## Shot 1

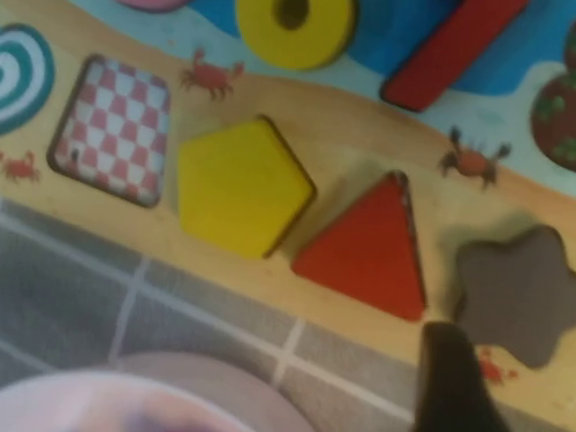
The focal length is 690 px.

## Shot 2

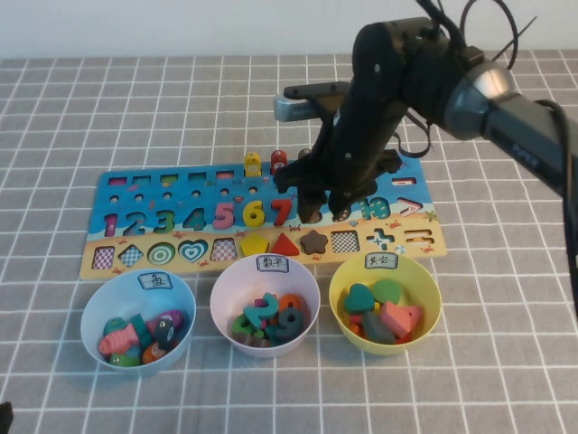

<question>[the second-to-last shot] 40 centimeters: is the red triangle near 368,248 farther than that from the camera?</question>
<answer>No.</answer>
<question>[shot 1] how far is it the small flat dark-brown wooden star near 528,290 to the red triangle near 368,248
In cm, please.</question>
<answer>Roughly 4.1 centimeters in a straight line.</answer>
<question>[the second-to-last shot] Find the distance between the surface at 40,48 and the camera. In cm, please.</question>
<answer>Looks like 20.3 centimeters.</answer>
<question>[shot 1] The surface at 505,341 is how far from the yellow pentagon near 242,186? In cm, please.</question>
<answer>Around 7.9 centimeters, point to point.</answer>
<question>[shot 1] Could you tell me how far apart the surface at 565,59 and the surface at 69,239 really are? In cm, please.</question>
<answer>Estimated: 14.7 centimeters.</answer>
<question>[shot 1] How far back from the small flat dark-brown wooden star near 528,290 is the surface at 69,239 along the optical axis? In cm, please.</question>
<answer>4.1 centimeters, approximately.</answer>
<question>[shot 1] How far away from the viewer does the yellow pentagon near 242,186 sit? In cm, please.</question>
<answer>Estimated at 18.6 centimeters.</answer>
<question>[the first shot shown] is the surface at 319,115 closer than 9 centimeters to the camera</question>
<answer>No.</answer>
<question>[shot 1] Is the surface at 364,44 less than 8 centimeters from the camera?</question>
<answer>No.</answer>
